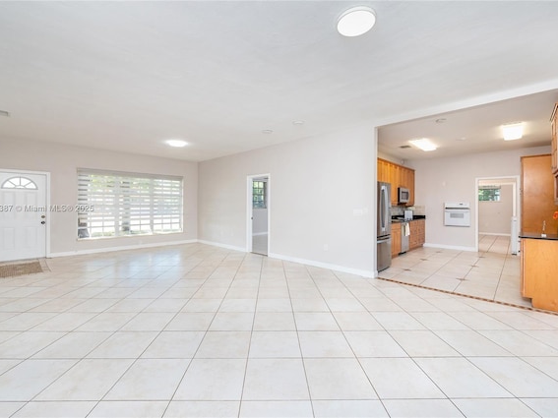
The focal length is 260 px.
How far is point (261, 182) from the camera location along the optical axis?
24.2ft

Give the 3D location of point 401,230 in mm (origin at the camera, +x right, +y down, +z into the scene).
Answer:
(3018, 534, 6351)

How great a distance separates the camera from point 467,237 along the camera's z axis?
7.14m

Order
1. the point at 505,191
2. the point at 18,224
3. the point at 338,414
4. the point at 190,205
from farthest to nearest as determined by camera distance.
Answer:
the point at 505,191 > the point at 190,205 > the point at 18,224 > the point at 338,414

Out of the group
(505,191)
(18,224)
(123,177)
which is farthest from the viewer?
(505,191)

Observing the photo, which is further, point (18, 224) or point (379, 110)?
point (18, 224)

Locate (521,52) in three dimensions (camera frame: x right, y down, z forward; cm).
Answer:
(224, -144, 236)

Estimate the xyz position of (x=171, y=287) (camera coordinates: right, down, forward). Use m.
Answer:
(-1.60, 1.18, 3.92)

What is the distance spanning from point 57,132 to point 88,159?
1425 millimetres

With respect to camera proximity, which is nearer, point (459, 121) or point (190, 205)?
point (459, 121)

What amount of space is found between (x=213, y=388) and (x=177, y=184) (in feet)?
23.5

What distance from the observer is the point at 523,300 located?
337 centimetres

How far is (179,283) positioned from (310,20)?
3837 millimetres

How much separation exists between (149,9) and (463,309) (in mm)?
4289

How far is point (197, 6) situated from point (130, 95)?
6.64ft

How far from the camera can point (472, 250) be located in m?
7.01

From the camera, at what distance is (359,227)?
4554mm

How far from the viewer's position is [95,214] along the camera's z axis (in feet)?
21.9

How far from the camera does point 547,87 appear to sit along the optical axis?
2.93 metres

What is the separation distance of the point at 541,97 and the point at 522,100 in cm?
21

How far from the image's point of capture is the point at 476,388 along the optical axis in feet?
5.79

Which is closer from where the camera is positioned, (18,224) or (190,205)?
(18,224)

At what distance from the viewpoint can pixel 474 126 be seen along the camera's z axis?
4.60m
